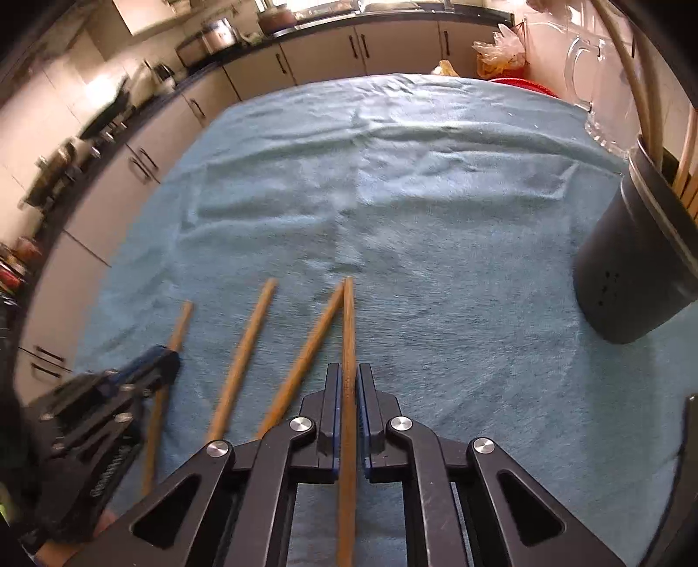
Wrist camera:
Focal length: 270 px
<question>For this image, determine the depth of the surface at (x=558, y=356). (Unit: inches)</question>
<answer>4.3 inches</answer>
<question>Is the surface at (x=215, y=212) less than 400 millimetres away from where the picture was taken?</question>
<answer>Yes</answer>
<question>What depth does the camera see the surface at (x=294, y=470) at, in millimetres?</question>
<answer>66 millimetres</answer>
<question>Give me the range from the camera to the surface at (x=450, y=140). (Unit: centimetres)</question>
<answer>19.7 centimetres</answer>
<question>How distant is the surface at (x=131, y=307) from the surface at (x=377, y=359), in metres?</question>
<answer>0.232 metres</answer>
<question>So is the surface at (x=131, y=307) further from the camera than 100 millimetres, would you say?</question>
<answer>Yes</answer>
